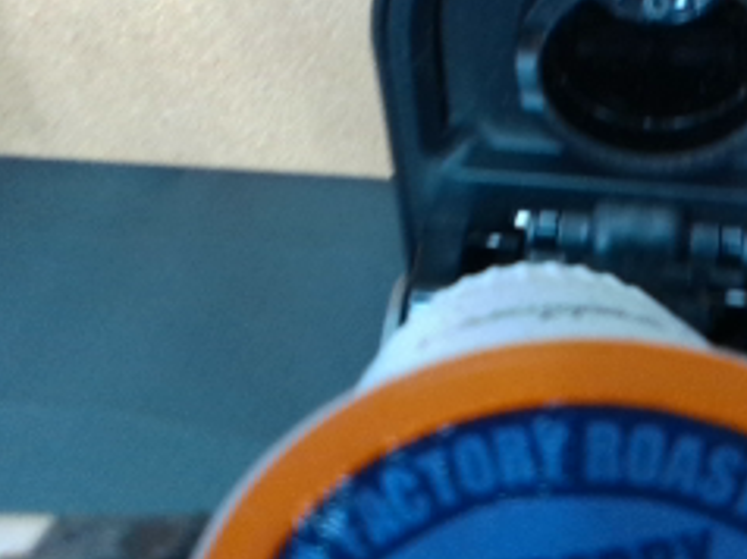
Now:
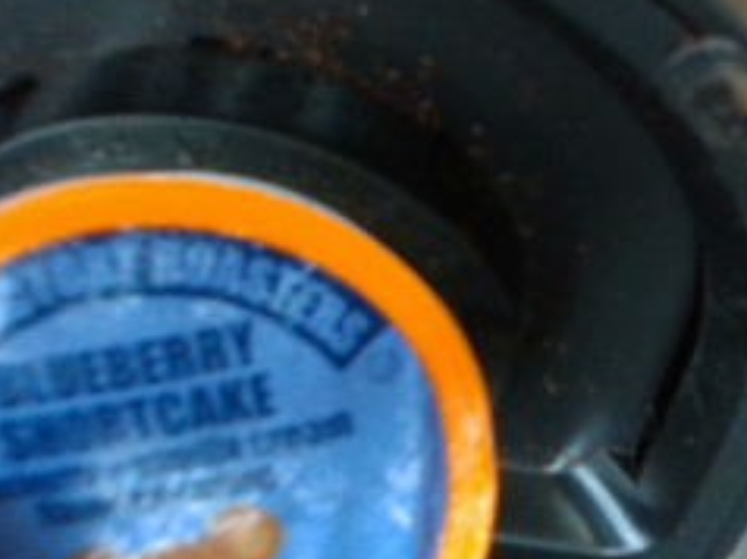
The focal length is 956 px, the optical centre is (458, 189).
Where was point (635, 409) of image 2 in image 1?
out of view
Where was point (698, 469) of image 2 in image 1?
out of view
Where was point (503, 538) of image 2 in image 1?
out of view
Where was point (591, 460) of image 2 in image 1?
out of view
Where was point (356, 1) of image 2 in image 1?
out of view
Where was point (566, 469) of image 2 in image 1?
out of view
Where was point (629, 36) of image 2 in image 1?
out of view
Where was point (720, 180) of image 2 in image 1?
out of view
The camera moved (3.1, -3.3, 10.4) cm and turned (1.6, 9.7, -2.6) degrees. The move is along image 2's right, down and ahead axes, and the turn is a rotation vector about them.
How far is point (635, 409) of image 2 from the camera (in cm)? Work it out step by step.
Match in image 1: out of view, so can't triangulate
Estimated depth: about 11.2 cm
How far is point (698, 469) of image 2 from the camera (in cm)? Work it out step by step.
Match in image 1: out of view, so can't triangulate
Estimated depth: about 10.7 cm
